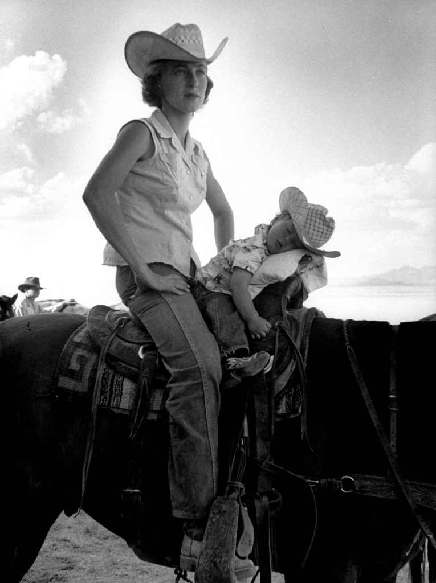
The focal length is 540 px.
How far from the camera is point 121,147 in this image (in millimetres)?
2502

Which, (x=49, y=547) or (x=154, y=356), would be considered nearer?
(x=154, y=356)

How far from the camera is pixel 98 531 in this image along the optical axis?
5578 mm

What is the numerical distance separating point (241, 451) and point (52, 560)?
3.40m

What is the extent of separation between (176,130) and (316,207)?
2.72 feet

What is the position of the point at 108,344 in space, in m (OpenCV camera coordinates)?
(-0.53, 0.26, 2.60)

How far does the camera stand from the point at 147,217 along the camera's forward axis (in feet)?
8.79

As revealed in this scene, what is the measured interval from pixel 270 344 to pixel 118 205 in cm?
97

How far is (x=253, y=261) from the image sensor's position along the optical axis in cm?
256

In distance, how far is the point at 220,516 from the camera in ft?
7.38

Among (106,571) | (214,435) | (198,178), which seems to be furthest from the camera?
(106,571)

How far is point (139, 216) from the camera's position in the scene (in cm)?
268

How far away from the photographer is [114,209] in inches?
97.9

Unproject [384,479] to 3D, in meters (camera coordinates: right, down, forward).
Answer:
(0.70, 0.78, 2.24)

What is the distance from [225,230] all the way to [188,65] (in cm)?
101

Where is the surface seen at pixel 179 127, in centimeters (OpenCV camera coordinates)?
(-20, -85, 277)

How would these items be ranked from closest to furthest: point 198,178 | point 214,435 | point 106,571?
point 214,435, point 198,178, point 106,571

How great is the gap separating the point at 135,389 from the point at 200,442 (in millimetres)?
420

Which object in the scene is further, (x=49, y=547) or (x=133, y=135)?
(x=49, y=547)

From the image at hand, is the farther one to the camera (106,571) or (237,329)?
(106,571)

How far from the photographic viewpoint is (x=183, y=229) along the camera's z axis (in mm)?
2740

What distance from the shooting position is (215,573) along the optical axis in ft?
7.18

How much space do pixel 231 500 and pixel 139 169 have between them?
1579 millimetres
